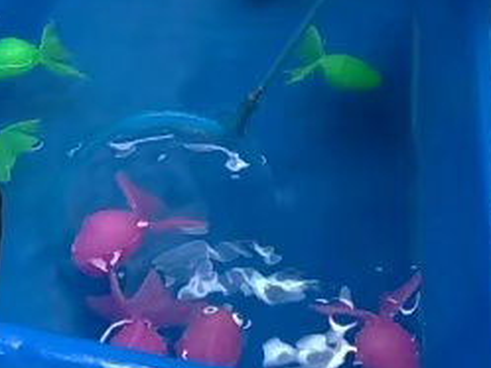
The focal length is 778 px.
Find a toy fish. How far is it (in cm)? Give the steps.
Location: (195, 326)
Opposite edges: (183, 331), (240, 339)
Span in the image = √((240 - 183)² + (339 - 331)²) = 58 px
Actual span ≈ 1.6 cm
Depth = focal length × actual span / span in the image = 778 × 1.6 / 58 = 21.5 cm
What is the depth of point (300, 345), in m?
0.219
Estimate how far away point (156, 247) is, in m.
0.236
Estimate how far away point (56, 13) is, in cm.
31.5
